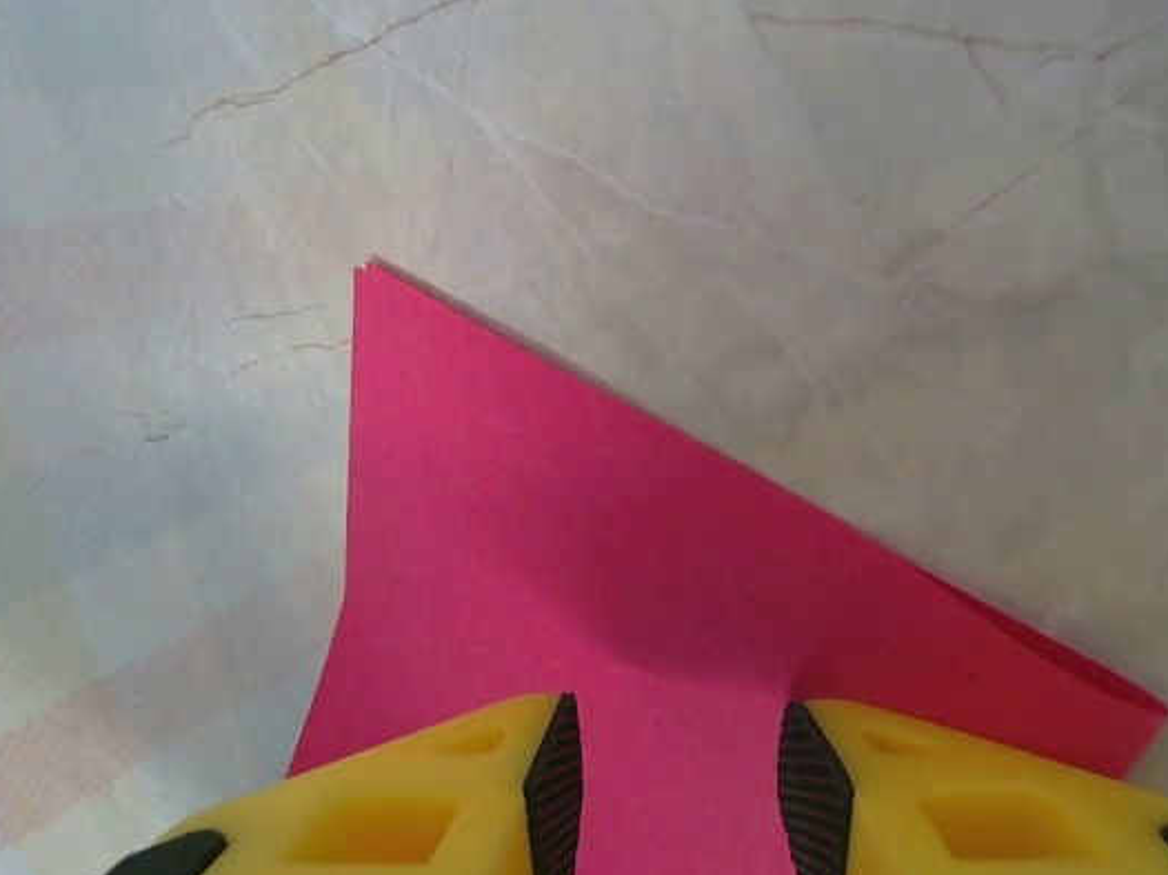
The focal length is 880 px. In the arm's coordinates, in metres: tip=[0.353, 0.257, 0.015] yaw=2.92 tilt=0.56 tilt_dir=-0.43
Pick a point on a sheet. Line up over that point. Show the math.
Sheet: at (593, 518)
Going straight down, the gripper lands at: (714, 708)
Gap right in the picture ~ -0.015 m
Gap up in the picture ~ 0.020 m
Picture right, in the arm's axes = (cos(yaw), sin(yaw)) = (cos(2.92), sin(2.92)) = (-0.976, 0.220)
Picture up, in the arm's axes = (-sin(yaw), cos(yaw)) = (-0.220, -0.976)
Move = gap right * picture right + gap up * picture up = -0.015 * (-0.976, 0.220) + 0.020 * (-0.220, -0.976) = (0.010, -0.023) m
Target = tip + move = (0.353, 0.257) + (0.010, -0.023) = (0.363, 0.234) m
Length of the move = sqrt(0.010**2 + (-0.023)**2) = 0.025 m
Lined up before moving (within 0.02 m)? 0.025 >= 0.02, so no
